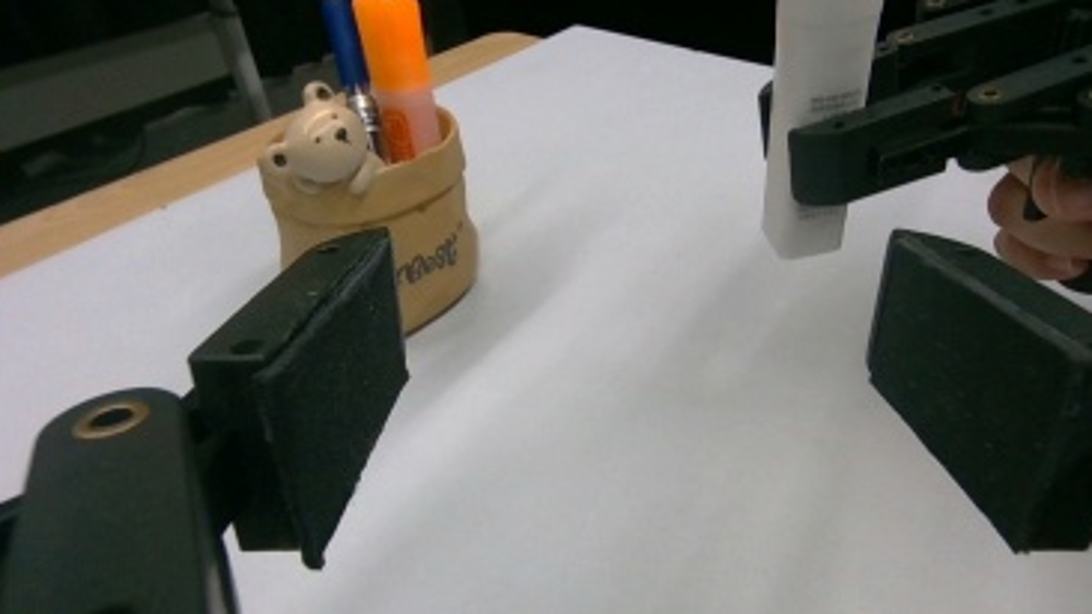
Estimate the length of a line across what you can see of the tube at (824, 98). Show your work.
Real span: about 2.3 cm
Edge pixels: (772, 95), (864, 101)
Span in pixels = sqrt((864 - 772)^2 + (101 - 95)^2) = 92 px
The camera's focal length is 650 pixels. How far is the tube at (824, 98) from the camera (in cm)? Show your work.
Depth = focal length * real span / span in pixels = 650 * 2.3 / 92 = 16.2 cm
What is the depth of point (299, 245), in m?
0.250
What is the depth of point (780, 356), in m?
0.268
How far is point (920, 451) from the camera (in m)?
0.230
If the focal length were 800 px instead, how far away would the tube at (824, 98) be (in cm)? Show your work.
Depth = focal length * real span / span in pixels = 800 * 2.3 / 92 = 20.0 cm
